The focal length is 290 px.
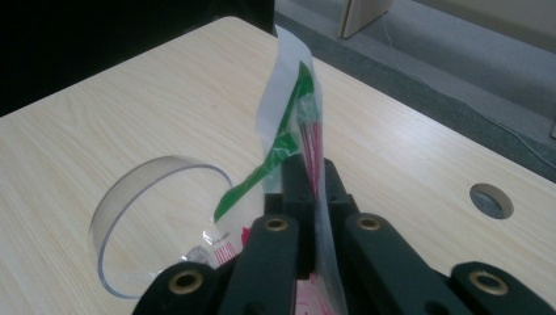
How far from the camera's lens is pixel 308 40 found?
1.633 m

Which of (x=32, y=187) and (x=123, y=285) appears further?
(x=32, y=187)

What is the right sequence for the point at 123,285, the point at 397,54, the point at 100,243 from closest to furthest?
the point at 100,243 < the point at 123,285 < the point at 397,54

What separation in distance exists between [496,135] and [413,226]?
4.185 feet

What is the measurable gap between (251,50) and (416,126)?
0.299 metres

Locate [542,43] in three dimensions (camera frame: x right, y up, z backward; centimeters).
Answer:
(108.2, 46.6, -115.4)

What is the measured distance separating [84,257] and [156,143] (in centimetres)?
14.9

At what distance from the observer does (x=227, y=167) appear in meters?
0.350

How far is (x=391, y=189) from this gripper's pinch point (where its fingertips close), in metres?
0.265

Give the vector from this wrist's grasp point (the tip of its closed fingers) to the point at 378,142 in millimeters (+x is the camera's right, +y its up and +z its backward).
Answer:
(130, 30, -275)

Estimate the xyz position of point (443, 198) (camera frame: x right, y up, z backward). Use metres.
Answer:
(0.200, -0.048, -0.339)

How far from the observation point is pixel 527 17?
1.138 m

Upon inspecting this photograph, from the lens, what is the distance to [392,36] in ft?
5.622

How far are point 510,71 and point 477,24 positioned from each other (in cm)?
52.7

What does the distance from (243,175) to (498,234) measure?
297 millimetres

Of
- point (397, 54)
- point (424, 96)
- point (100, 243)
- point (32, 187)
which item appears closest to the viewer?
point (100, 243)

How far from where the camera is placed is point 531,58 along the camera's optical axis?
5.478ft

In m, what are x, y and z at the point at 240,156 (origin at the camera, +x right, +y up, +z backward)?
(-0.045, 0.002, -0.360)

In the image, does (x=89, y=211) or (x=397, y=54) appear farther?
(x=397, y=54)

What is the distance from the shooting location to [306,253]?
8.1 cm

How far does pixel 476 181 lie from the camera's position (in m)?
0.356

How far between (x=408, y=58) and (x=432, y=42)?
0.265m

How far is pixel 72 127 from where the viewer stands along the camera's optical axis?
14.60 inches

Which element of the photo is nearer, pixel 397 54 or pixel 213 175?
pixel 213 175

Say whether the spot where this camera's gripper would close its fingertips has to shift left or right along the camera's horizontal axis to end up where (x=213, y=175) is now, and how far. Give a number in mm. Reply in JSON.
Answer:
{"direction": "left", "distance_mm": 85}

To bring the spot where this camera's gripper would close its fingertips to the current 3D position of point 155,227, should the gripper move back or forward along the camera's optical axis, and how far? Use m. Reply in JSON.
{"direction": "forward", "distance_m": 0.185}

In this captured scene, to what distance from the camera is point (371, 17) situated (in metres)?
1.735
